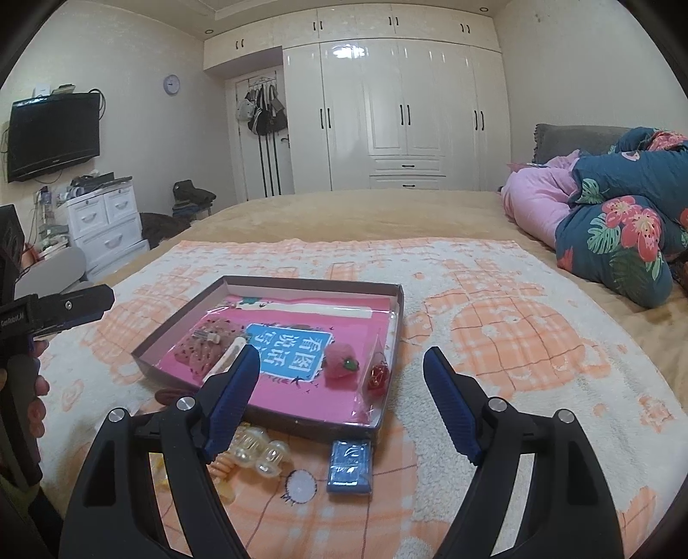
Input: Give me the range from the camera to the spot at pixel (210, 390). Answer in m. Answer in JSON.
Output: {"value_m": 0.079}
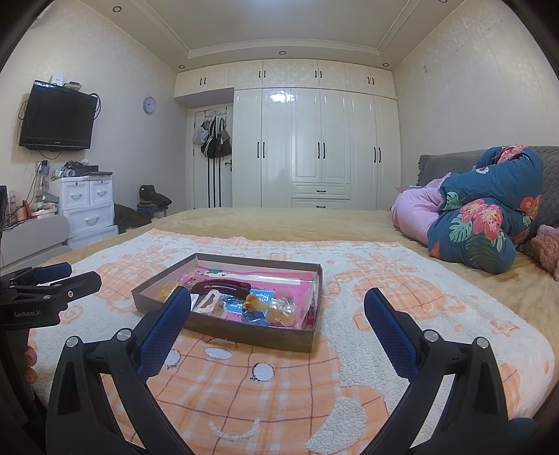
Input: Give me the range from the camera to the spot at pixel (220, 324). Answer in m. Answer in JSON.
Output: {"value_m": 0.256}
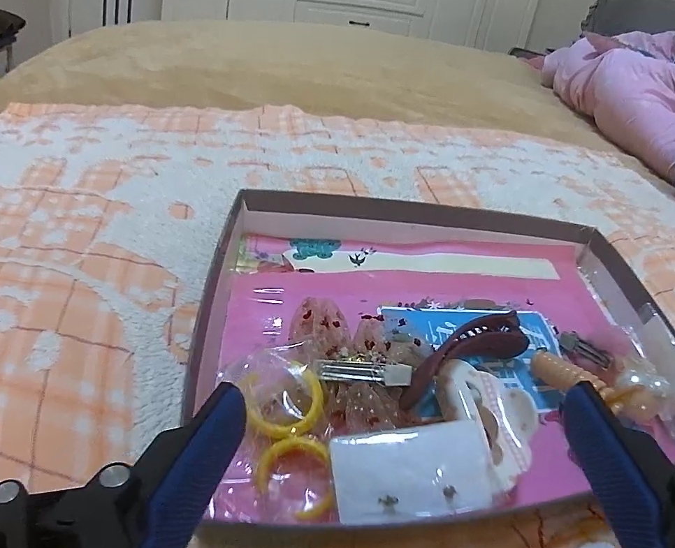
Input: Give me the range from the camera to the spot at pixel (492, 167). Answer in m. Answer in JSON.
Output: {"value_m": 0.480}
